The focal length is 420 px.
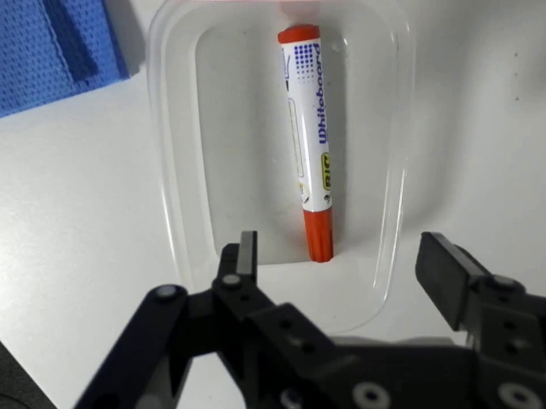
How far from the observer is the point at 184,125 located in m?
0.233

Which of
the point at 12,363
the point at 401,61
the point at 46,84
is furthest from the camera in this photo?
the point at 12,363

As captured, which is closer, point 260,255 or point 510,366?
point 510,366

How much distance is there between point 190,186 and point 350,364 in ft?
0.602

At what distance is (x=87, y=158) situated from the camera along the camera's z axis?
0.773 feet

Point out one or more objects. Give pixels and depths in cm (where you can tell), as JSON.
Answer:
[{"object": "clear plastic tray", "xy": [244, 136]}, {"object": "white counter", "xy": [74, 199], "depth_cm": 24.4}]

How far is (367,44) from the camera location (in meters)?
0.225

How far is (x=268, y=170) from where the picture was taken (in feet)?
0.811

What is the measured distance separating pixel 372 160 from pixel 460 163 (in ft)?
0.180

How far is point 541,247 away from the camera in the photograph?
11.11 inches

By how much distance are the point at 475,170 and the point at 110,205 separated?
22.2 cm

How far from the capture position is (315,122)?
0.221m

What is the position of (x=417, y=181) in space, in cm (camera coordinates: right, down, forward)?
(8.9, -1.4, 25.7)

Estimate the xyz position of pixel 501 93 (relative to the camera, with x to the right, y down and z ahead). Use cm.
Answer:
(13.1, -6.4, 24.1)

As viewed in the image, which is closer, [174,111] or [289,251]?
[174,111]

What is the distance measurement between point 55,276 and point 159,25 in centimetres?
16.6

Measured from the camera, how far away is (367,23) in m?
0.221

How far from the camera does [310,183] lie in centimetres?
23.6
